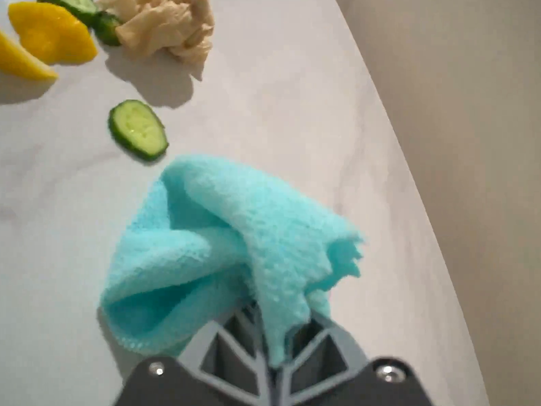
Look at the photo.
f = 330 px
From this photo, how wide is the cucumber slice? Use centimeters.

About 3.1 cm

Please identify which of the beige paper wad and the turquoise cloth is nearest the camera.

The turquoise cloth

